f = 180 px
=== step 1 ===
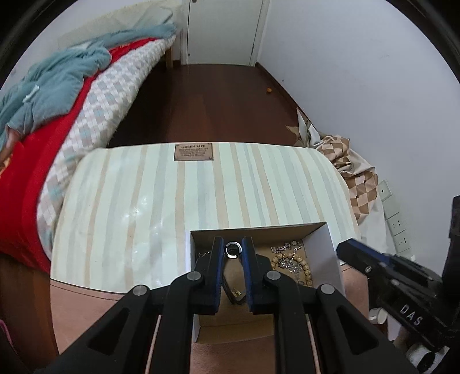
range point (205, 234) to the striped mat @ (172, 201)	0.108 m.
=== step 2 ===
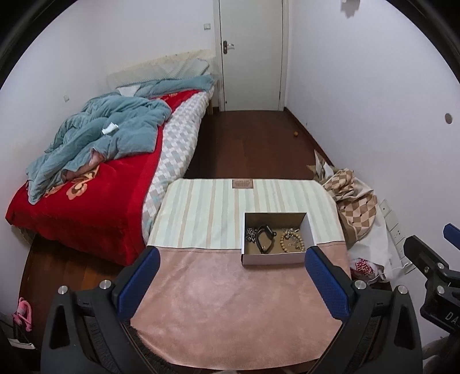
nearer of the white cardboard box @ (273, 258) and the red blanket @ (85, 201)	The white cardboard box.
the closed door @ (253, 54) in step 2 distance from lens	1.723 m.
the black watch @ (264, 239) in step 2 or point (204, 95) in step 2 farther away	Point (204, 95) in step 2.
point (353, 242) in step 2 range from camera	0.728 m.
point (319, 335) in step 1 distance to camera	0.050 m.
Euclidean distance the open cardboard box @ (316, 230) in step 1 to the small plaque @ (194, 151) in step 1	0.258 m.
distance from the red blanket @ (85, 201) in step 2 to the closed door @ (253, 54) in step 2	2.351 m.
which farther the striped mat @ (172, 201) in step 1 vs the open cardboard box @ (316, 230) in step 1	The striped mat.
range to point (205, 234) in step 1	0.194 m.
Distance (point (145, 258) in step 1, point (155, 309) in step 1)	0.185 m.
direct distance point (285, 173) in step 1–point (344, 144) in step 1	0.530 m.
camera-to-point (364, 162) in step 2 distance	0.904 m.
